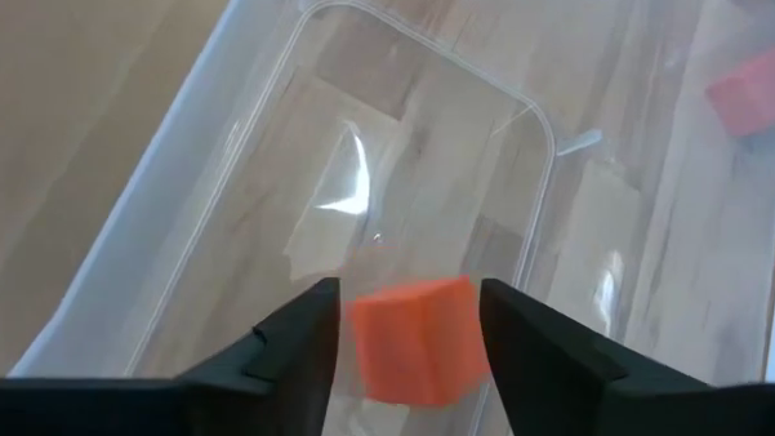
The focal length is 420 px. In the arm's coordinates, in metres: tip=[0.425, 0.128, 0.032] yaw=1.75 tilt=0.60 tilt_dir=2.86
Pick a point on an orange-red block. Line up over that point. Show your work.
Orange-red block: at (414, 339)
Going straight down, the gripper lands at: (401, 300)
Offset right in the picture ≈ 0.004 m
Offset up in the picture ≈ -0.011 m
Picture right, in the arm's axes = (cos(yaw), sin(yaw)) = (cos(1.75), sin(1.75)) = (-0.178, 0.984)
Picture up, in the arm's axes = (-sin(yaw), cos(yaw)) = (-0.984, -0.178)
Move = offset right × picture right + offset up × picture up = 0.004 × (-0.178, 0.984) + (-0.011) × (-0.984, -0.178) = (0.010, 0.006) m
Goal = tip + move = (0.425, 0.128) + (0.010, 0.006) = (0.435, 0.134) m
Distance to move = √(0.010² + 0.006²) = 0.012 m
Lined up to begin with (within 0.02 m)? 0.012 < 0.02, so yes
